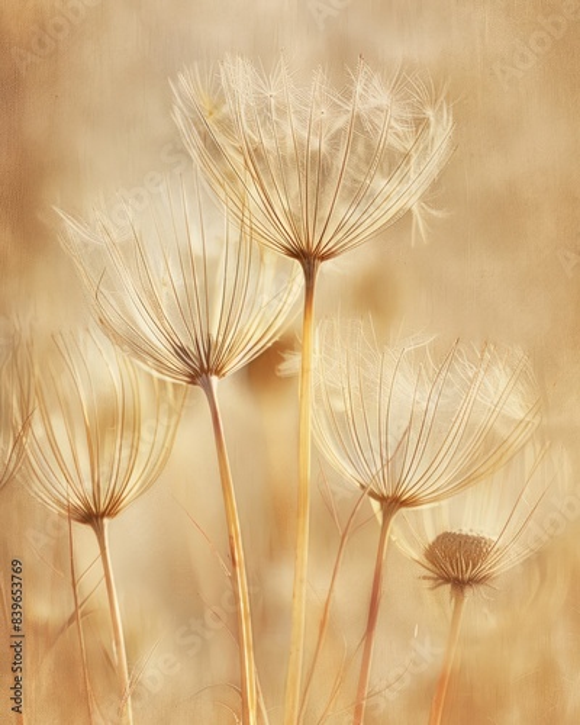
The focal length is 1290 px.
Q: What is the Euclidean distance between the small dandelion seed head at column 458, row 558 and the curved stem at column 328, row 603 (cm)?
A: approx. 2.5 cm
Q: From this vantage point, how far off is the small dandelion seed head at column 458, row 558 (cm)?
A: approx. 23.6 cm
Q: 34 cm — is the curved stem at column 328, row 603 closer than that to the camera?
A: yes
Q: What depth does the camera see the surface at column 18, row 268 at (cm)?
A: approx. 23.8 cm
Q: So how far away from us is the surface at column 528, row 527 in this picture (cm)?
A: approx. 23.7 cm
